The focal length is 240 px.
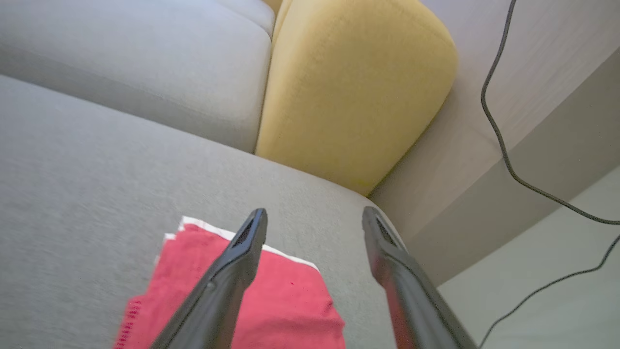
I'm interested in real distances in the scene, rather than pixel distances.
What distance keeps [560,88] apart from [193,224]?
0.53 m

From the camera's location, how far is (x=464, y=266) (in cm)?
54.6

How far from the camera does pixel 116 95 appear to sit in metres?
0.44

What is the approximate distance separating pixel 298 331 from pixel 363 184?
0.43 m

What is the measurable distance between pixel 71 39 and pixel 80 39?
1.6 cm

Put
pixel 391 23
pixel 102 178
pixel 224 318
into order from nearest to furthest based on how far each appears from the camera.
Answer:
pixel 224 318 < pixel 102 178 < pixel 391 23

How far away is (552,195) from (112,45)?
3.063 ft

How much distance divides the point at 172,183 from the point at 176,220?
0.200 feet

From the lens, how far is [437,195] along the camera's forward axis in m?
0.47

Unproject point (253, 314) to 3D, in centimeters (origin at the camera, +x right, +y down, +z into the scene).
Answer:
(-4.4, 9.3, 18.5)

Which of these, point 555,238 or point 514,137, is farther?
point 555,238

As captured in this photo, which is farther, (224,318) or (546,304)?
(546,304)

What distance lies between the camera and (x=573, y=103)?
32.0 centimetres

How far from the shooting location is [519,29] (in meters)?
0.39

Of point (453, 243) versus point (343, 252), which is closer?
point (343, 252)

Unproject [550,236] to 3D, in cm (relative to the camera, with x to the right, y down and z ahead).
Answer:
(46.5, 8.1, 44.7)

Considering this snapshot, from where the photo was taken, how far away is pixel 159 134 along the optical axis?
0.35 metres

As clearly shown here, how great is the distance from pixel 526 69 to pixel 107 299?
609mm

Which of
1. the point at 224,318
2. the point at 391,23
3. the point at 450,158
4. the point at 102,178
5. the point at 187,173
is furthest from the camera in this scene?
the point at 450,158

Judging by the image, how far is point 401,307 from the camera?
0.07 m

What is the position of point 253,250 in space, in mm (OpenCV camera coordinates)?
(-21, 21, 89)

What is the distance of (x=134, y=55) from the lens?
52.6cm

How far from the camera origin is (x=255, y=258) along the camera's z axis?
91 mm
